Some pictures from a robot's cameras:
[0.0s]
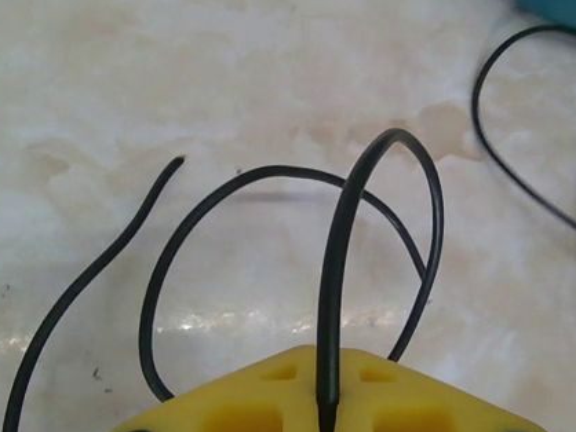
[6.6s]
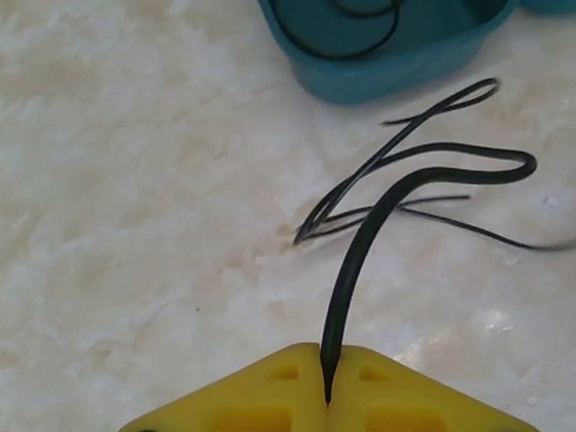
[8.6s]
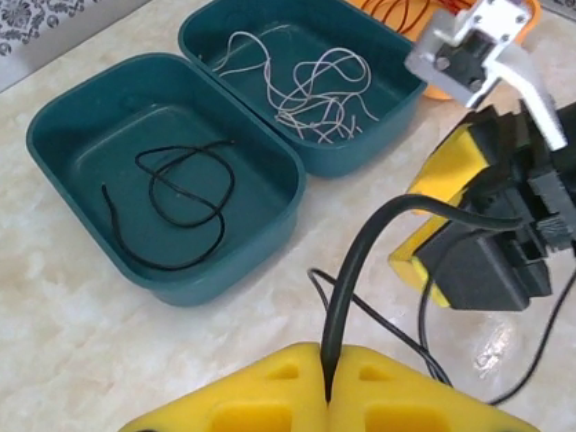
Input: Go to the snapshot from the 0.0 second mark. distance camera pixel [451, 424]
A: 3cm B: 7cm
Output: B
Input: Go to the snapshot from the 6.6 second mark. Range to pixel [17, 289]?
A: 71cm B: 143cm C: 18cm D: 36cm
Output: D
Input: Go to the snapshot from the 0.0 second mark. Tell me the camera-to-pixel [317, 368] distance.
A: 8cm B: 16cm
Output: A
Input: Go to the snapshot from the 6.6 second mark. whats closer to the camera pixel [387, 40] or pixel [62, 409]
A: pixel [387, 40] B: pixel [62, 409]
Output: B
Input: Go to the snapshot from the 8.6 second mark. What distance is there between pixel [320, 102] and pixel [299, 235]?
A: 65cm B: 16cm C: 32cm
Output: B
